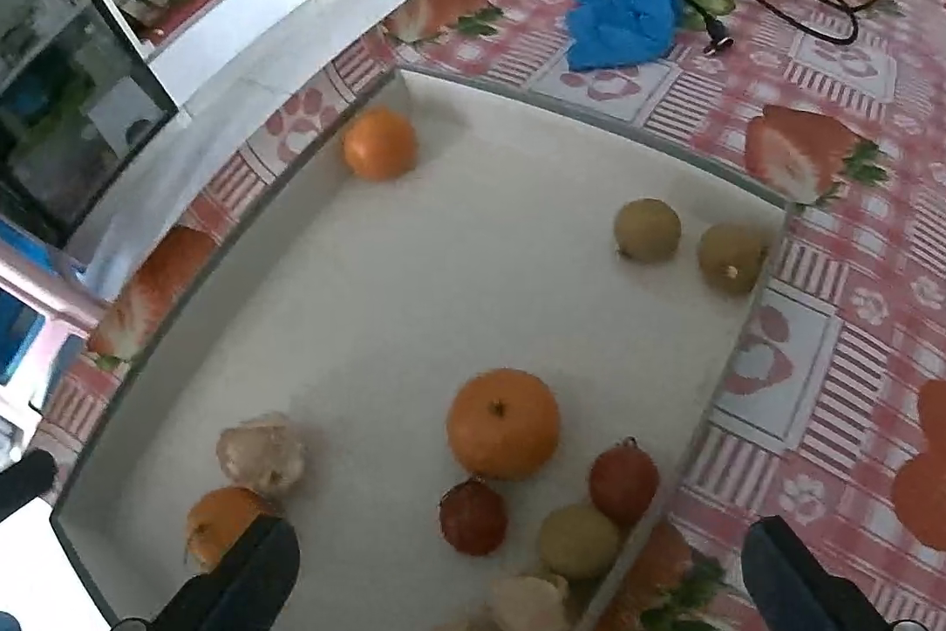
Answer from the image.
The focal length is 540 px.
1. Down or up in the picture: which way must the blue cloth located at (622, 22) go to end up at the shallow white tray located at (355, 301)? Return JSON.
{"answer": "down"}
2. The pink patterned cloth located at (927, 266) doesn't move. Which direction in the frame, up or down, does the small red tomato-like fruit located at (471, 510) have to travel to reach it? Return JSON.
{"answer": "up"}
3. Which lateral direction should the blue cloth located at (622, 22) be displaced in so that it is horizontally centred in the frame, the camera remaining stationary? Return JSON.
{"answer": "left"}
